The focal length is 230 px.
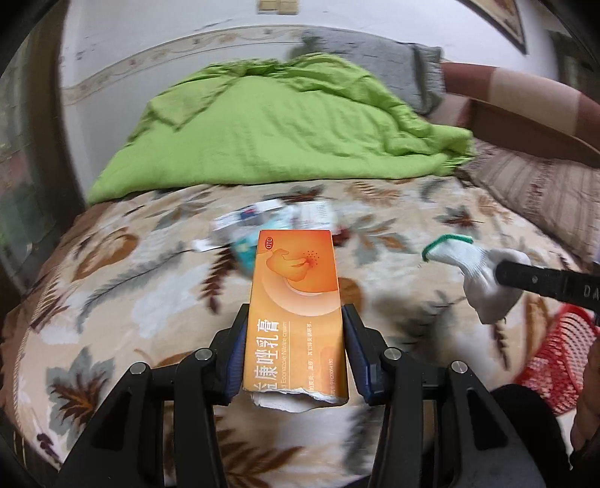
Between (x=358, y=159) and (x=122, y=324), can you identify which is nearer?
(x=122, y=324)

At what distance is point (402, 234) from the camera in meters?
0.37

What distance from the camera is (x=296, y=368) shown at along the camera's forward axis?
8.8 cm

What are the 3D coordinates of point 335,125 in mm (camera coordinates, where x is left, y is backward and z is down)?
(-113, -630, -383)

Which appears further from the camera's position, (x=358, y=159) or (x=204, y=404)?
(x=358, y=159)

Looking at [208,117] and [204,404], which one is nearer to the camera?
[204,404]

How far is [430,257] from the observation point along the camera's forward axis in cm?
17.1

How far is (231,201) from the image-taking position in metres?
0.48

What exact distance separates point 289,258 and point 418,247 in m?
0.29

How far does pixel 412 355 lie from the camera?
19.0 cm

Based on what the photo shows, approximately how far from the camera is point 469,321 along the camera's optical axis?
212 millimetres

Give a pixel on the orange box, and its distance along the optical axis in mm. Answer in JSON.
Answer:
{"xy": [296, 311], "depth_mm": 107}

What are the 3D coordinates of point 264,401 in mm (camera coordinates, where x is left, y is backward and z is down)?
(14, -82, 64)

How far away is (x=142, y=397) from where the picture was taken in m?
0.05

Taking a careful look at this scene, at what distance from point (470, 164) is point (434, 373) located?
83.0 cm

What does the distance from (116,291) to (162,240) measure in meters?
0.13

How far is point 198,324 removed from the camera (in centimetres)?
22.2

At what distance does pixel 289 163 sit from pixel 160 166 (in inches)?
13.43
